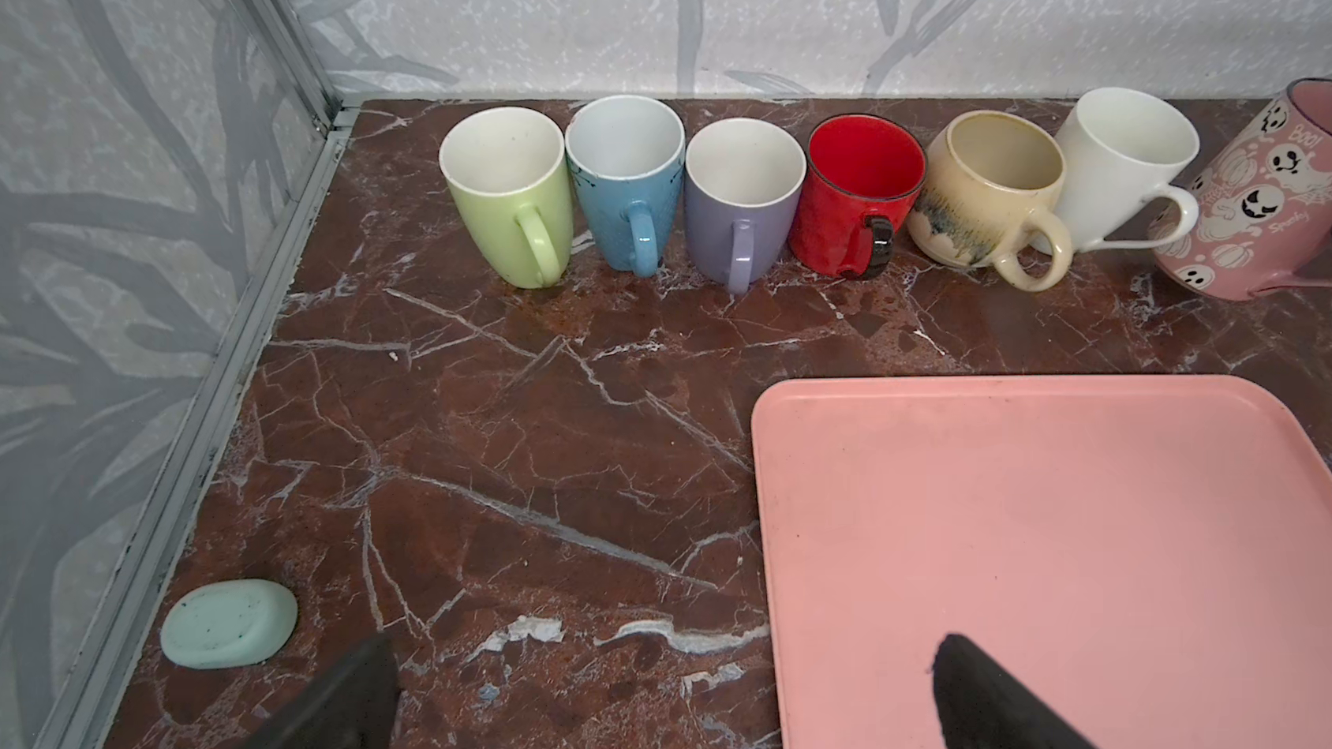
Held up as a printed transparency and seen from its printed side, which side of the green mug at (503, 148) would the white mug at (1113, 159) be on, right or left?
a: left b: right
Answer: b
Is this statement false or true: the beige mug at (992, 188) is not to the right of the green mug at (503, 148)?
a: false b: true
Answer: a
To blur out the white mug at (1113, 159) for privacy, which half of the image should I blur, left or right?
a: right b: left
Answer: a
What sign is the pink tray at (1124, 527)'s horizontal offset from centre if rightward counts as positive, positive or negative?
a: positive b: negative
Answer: a
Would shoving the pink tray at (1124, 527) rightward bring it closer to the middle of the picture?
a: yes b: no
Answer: b
